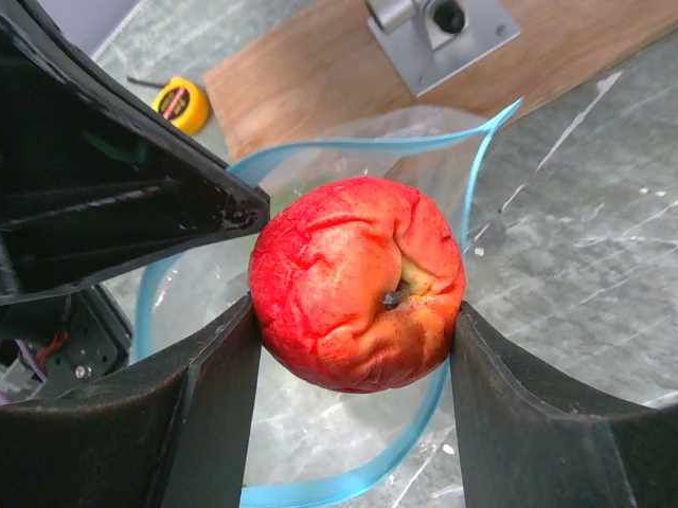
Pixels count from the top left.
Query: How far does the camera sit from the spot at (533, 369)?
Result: 3.4 inches
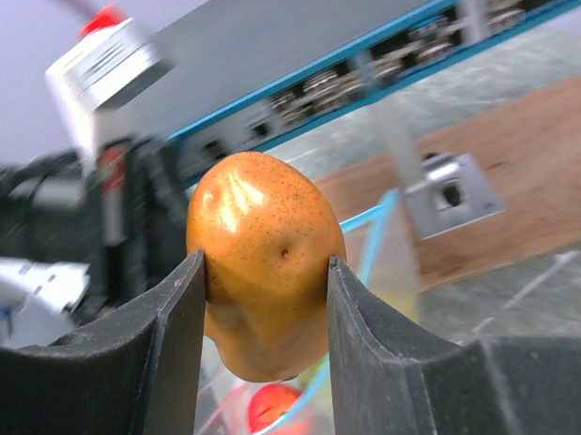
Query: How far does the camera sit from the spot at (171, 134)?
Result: 10.8 inches
